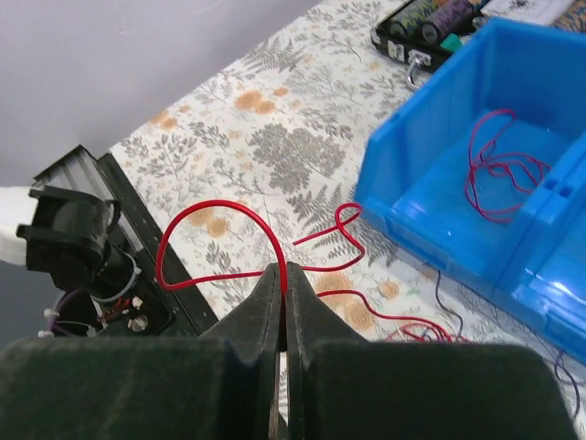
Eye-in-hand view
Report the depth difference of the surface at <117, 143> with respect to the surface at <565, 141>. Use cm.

In this image, the surface at <117, 143> is behind the surface at <565, 141> by roughly 24.1cm.

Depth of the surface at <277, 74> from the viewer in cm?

Looking through the camera, the surface at <277, 74> is about 65.2cm away.

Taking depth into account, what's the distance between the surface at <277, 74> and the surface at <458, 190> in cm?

Measured point to point, the surface at <277, 74> and the surface at <458, 190> are 36.8cm apart.

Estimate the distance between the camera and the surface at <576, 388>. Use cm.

The depth at the surface at <576, 388> is 30.7cm.

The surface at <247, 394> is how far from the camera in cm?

The camera is separated from the surface at <247, 394> by 4.7cm.

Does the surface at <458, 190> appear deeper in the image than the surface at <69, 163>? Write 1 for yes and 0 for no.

0

